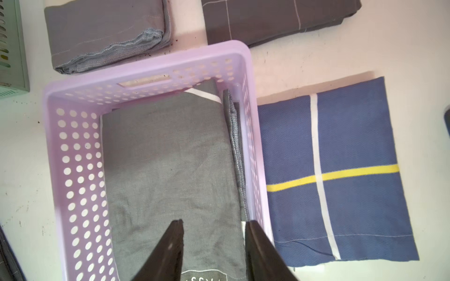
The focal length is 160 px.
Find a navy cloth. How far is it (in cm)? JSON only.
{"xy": [353, 136], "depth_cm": 19.9}
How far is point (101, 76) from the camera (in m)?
0.18
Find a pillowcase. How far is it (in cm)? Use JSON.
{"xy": [165, 158], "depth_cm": 22.4}
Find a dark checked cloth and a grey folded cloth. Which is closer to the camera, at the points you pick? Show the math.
Dark checked cloth: pixel (267, 16), depth: about 21.6 cm
Grey folded cloth: pixel (107, 32), depth: about 24.7 cm
Comparison: 21.6 < 24.7
Closer: dark checked cloth
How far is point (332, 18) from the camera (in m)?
0.20
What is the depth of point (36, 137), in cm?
29.3
